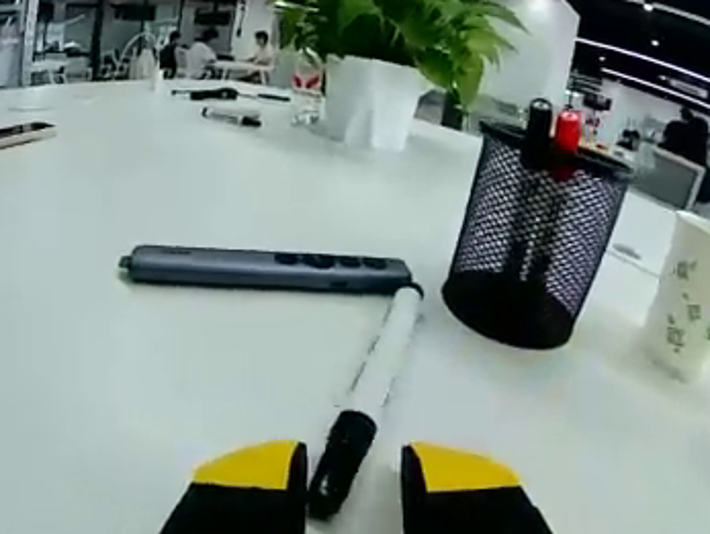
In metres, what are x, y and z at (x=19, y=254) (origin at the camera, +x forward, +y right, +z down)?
(0.188, -0.188, -0.005)

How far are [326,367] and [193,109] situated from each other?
72.4 cm

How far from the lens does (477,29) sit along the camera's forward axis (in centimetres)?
54.2

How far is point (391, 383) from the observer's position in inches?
6.09

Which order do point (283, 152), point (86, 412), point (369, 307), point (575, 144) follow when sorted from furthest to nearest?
point (283, 152)
point (369, 307)
point (575, 144)
point (86, 412)

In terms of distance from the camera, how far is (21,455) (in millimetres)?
92

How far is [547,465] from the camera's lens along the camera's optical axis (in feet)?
0.441

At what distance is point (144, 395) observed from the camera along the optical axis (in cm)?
13.2

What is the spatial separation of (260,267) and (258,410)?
3.35 inches

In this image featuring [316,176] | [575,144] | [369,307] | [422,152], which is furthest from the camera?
[422,152]

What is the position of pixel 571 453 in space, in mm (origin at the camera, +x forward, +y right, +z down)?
(141, 84, 72)

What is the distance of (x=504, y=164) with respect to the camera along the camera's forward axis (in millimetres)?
186

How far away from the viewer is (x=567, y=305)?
0.641 ft

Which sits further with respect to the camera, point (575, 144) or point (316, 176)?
point (316, 176)

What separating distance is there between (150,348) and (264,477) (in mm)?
93

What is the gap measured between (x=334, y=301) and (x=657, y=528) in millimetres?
181

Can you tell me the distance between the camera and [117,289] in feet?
0.604

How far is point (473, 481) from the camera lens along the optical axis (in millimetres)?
87

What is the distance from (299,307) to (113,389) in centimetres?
9.7

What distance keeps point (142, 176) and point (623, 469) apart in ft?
1.275

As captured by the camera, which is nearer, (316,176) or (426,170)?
(316,176)

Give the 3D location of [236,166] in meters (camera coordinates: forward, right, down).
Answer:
(0.409, -0.118, -0.100)
